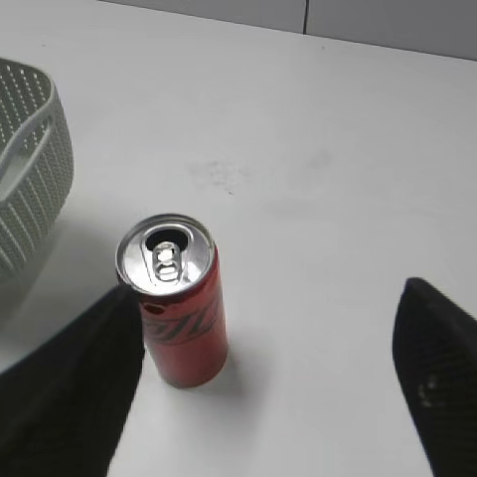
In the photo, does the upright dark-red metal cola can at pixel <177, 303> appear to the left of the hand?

yes

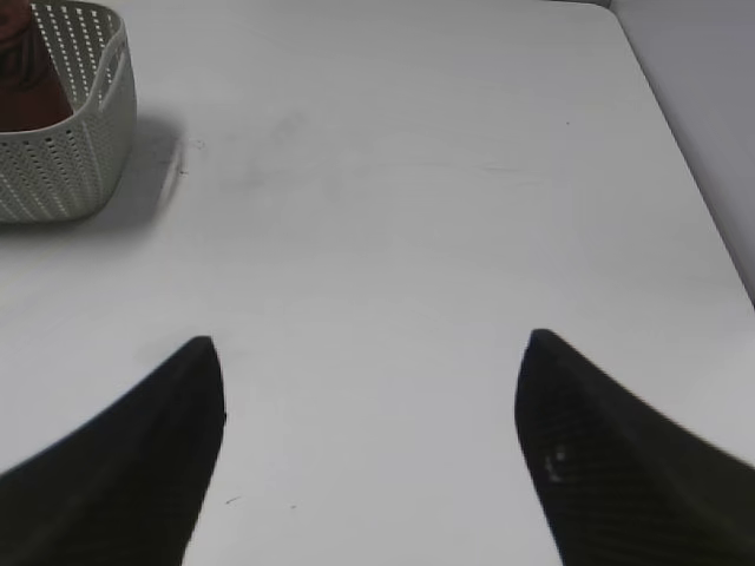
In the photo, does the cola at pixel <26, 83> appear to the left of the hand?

yes

